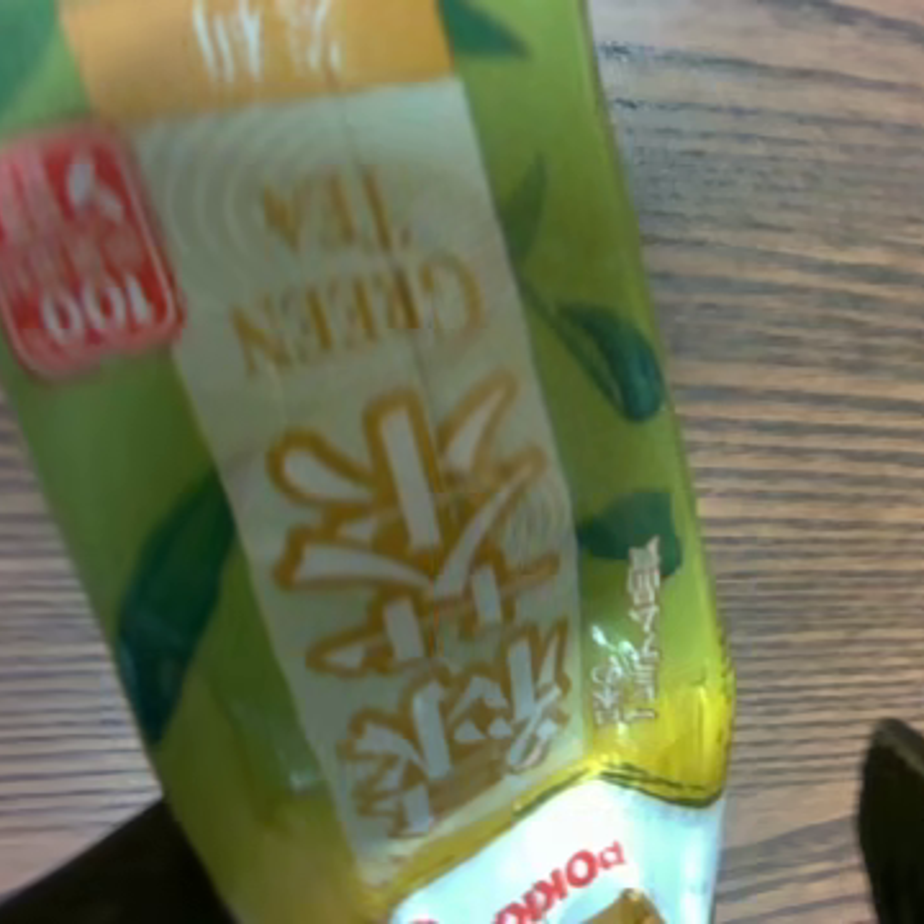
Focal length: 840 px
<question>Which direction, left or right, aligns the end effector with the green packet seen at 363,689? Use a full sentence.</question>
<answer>From the hand's current position, the green packet seen at 363,689 is to the left.</answer>
